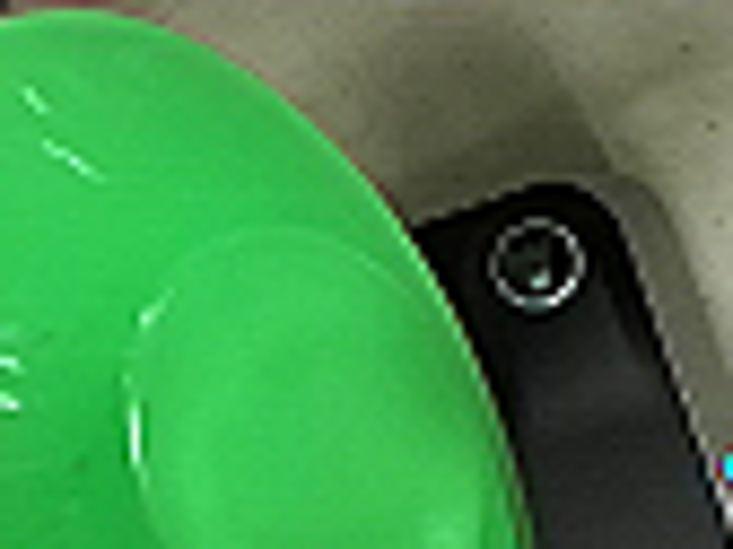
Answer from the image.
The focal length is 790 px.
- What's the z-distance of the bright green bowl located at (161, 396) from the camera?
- Estimated at 20.4 cm.
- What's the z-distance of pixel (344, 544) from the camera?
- Estimated at 18.5 cm.
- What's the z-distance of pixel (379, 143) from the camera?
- Estimated at 84.4 cm.
